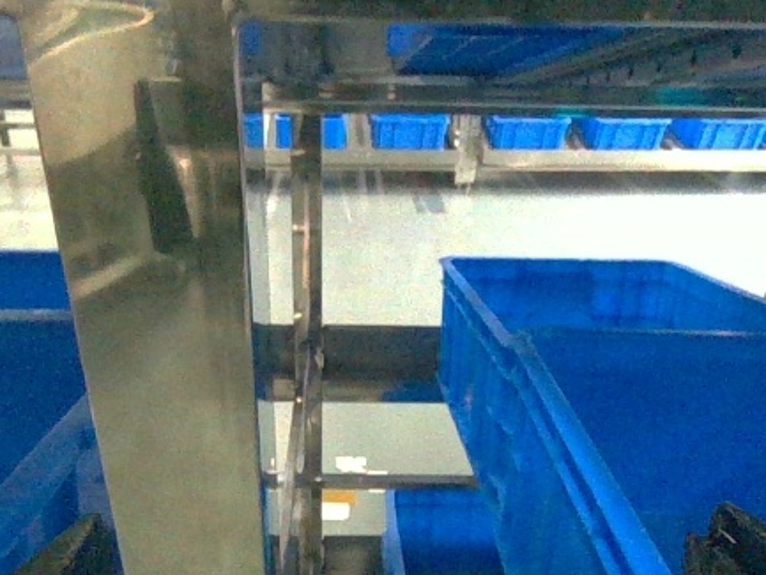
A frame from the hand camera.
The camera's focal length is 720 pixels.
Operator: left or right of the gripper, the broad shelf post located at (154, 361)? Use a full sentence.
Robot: With the gripper as reference, the broad shelf post located at (154, 361) sits to the left.
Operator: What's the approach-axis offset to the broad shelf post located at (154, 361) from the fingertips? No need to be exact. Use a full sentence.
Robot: Moving straight along its axis, the tool tip reaches the level of the broad shelf post located at (154, 361) after 53 mm.
